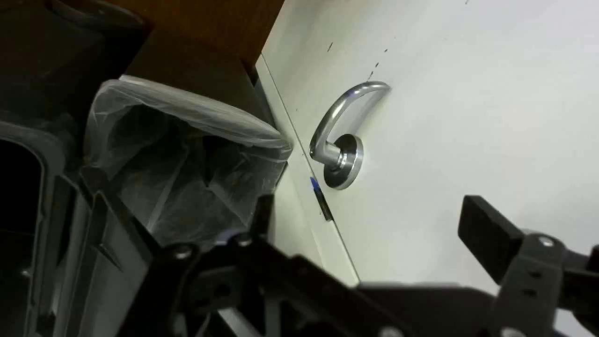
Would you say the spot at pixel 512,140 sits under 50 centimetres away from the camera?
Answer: yep
